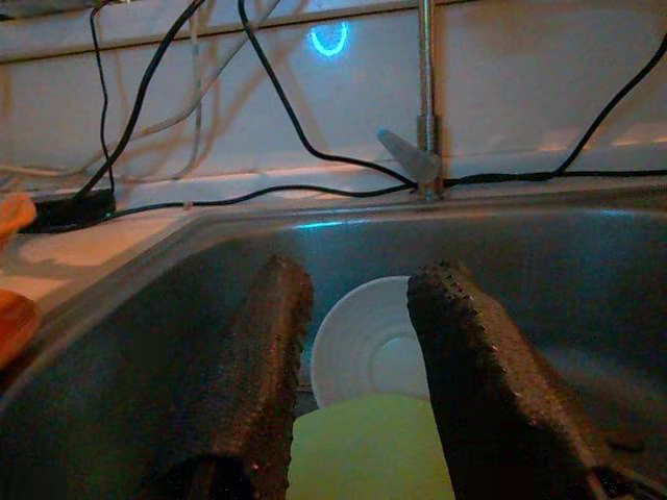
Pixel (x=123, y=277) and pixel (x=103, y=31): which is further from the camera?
Pixel (x=103, y=31).
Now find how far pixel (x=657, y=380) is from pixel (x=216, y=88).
About 54.9 cm.
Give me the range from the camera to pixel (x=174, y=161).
About 53.7 cm.
